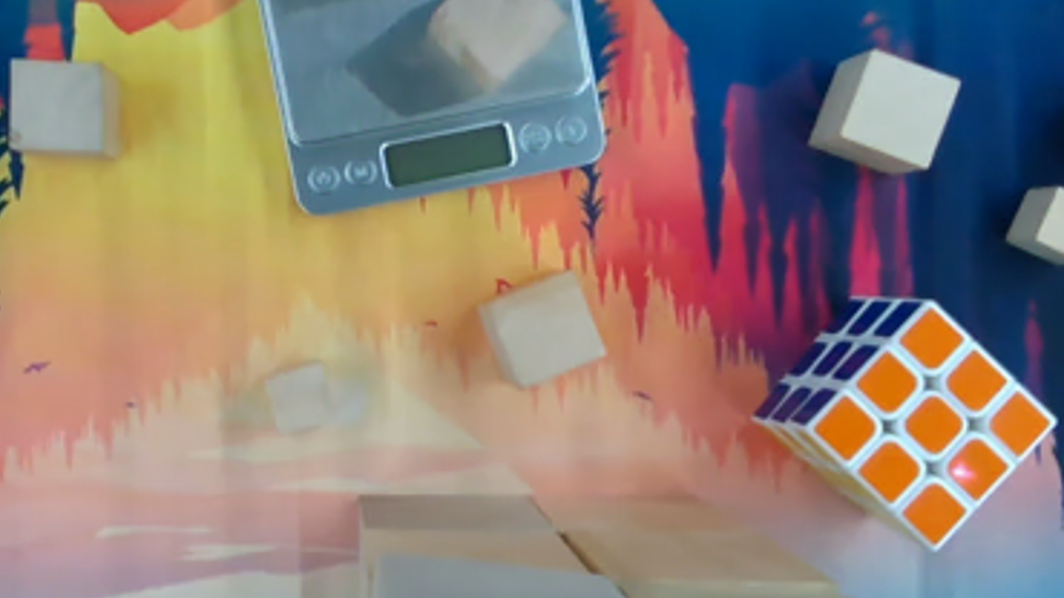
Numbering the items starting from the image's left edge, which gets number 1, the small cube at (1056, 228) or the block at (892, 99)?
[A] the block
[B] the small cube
A

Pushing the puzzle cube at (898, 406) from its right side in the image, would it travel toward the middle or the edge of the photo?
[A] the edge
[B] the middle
B

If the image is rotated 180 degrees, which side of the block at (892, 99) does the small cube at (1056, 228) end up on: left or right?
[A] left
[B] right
A

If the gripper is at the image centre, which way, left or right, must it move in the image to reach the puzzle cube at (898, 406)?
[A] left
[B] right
B

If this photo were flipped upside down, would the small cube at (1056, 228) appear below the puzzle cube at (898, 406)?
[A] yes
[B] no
A

